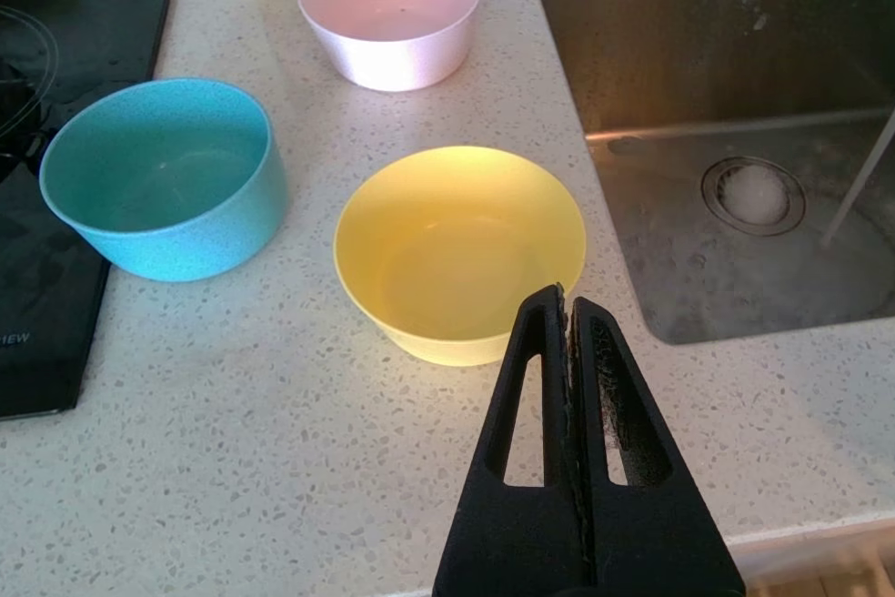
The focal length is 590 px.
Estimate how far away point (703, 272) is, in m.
0.576
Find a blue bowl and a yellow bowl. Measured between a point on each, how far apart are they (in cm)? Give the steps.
Blue bowl: pixel (164, 177), depth: about 35.7 cm
Yellow bowl: pixel (461, 249), depth: about 33.2 cm
Difference across the image: about 18.9 cm
Depth difference = 35.7 - 33.2 = 2.5 cm
Total distance = sqrt(difference across the image^2 + depth difference^2) = sqrt(18.9^2 + 2.5^2) = 19.1 cm
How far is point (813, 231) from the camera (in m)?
0.604
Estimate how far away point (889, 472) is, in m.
0.274
